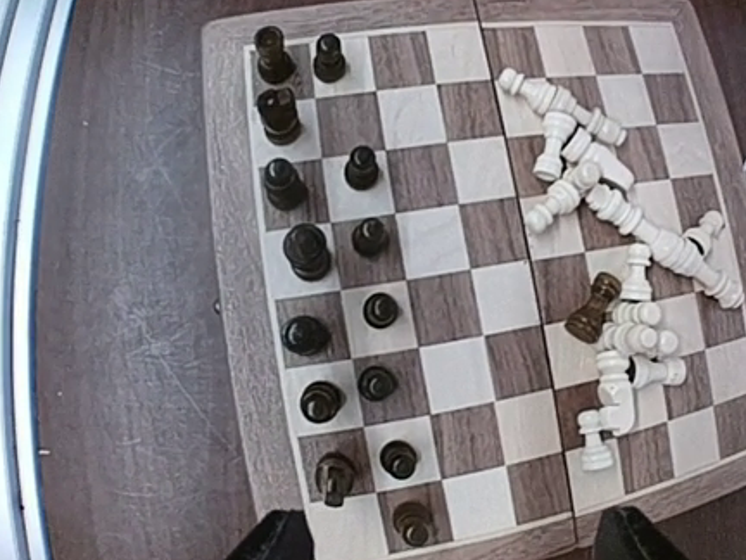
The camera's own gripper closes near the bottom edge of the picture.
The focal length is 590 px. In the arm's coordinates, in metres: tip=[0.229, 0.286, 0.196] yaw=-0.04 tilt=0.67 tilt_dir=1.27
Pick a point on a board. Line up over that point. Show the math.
Board: at (487, 363)
Where the gripper would land: (380, 437)
Gap right in the picture ≈ 0.049 m
Gap up in the picture ≈ 0.032 m
Picture right, in the arm's axes = (cos(yaw), sin(yaw)) = (cos(-0.04), sin(-0.04)) = (0.999, -0.040)
Picture up, in the arm's axes = (-sin(yaw), cos(yaw)) = (0.040, 0.999)
Move = gap right × picture right + gap up × picture up = 0.049 × (0.999, -0.040) + 0.032 × (0.040, 0.999) = (0.050, 0.030) m
New position = tip + move = (0.229, 0.286) + (0.050, 0.030) = (0.279, 0.316) m
Distance to move = √(0.050² + 0.030²) = 0.058 m
Lined up already (within 0.02 m)? 0.058 ≥ 0.02, so no
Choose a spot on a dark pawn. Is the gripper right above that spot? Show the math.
Dark pawn: at (328, 64)
Where the gripper would land: (380, 437)
Gap right in the picture ≈ -0.027 m
Gap up in the picture ≈ 0.167 m
Picture right, in the arm's axes = (cos(yaw), sin(yaw)) = (cos(-0.04), sin(-0.04)) = (0.999, -0.040)
Picture up, in the arm's axes = (-sin(yaw), cos(yaw)) = (0.040, 0.999)
Move = gap right × picture right + gap up × picture up = -0.027 × (0.999, -0.040) + 0.167 × (0.040, 0.999) = (-0.020, 0.168) m
New position = tip + move = (0.229, 0.286) + (-0.020, 0.168) = (0.209, 0.454) m
Distance to move = √((-0.020)² + 0.168²) = 0.169 m
Lined up (within 0.02 m)? 0.169 ≥ 0.02, so no
